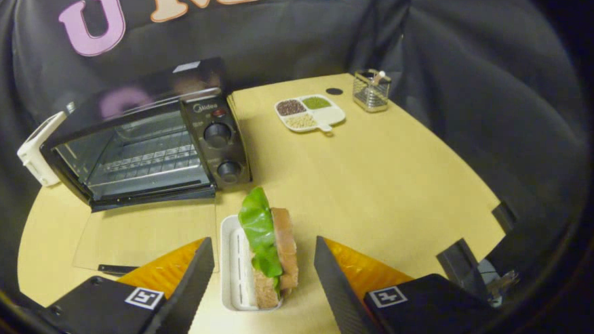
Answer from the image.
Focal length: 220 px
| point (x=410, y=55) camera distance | 73.0cm. |
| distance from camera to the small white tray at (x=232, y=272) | 24.6cm. |
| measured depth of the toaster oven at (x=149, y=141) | 43.1cm. |
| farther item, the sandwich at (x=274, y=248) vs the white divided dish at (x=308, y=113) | The white divided dish. |
